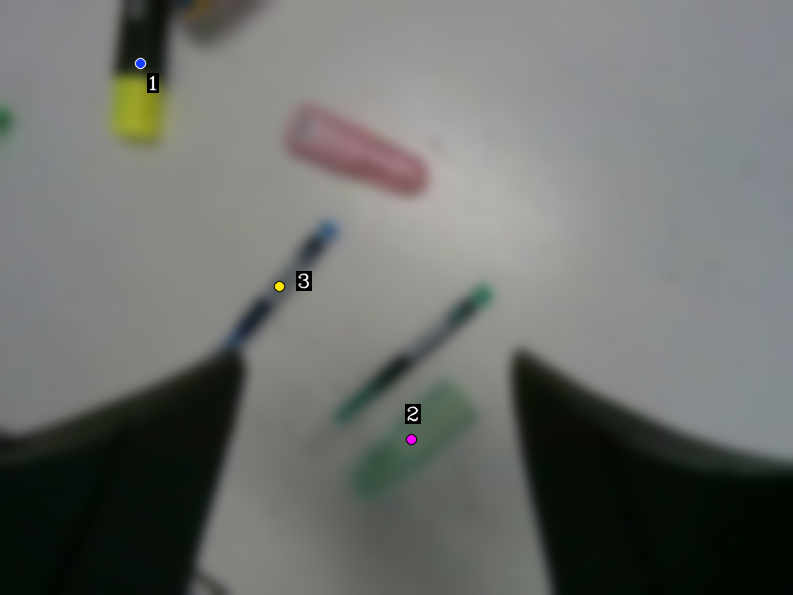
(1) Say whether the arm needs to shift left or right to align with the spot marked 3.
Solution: left
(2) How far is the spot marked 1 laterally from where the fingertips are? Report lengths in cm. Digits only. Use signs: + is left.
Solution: 14.7
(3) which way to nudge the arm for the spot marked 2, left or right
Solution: right
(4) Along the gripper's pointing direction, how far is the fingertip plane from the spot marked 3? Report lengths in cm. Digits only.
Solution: 10.4
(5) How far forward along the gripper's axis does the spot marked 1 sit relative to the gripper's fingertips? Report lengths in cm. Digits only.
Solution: 20.7
